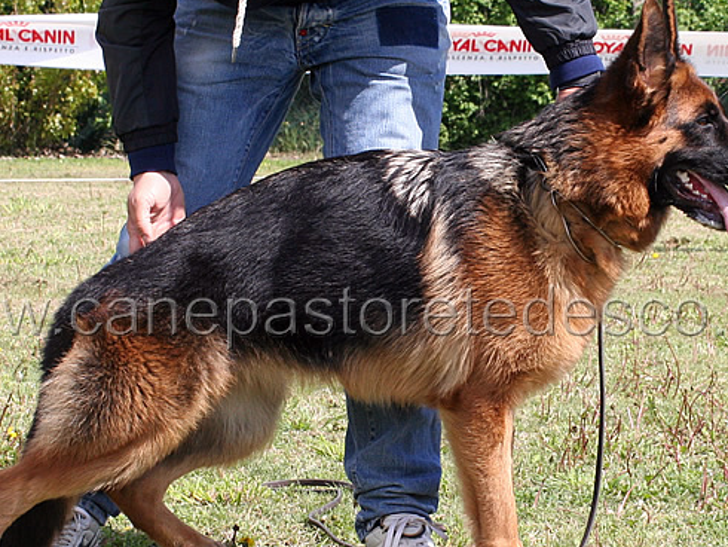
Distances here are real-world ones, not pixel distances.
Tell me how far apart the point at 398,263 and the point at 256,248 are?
44 cm

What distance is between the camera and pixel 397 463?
131 inches

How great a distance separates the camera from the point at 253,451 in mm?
3422

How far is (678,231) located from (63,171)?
1017 cm

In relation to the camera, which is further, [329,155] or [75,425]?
[329,155]

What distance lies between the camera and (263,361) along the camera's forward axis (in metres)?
3.01

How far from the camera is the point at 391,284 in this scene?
117 inches

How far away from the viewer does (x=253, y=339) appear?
2.96 metres

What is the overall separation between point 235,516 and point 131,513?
0.51 meters

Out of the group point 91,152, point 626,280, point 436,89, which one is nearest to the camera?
point 436,89

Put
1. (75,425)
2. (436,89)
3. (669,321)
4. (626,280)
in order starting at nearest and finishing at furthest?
(75,425), (436,89), (669,321), (626,280)

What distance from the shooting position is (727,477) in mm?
3728

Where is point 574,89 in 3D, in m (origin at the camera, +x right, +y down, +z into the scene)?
(0.69, -0.60, 3.16)

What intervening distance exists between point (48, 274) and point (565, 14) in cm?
549

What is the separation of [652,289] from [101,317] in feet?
17.8

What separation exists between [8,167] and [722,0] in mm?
15165

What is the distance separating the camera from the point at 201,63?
11.1 ft

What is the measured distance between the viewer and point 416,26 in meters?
3.33

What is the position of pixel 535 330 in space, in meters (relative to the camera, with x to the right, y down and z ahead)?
(0.51, 0.17, 2.88)

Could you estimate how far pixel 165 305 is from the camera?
9.50 feet

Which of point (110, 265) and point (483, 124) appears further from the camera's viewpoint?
point (483, 124)

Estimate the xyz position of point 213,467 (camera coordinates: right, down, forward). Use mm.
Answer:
(-543, 698, 3469)

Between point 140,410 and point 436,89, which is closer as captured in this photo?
point 140,410
